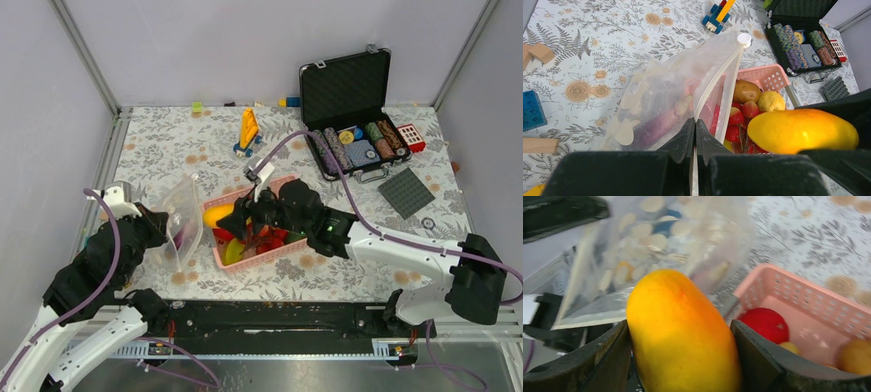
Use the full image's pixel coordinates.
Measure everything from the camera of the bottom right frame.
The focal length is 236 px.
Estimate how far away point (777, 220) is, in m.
0.445
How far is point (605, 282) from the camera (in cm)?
25.3
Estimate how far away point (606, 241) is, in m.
0.226
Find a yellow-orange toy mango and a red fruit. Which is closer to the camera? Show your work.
Yellow-orange toy mango: at (684, 342), depth ≈ 10.5 cm
Red fruit: at (767, 324), depth ≈ 29.7 cm
Depths: 10.5 < 29.7
Closer to the camera: yellow-orange toy mango
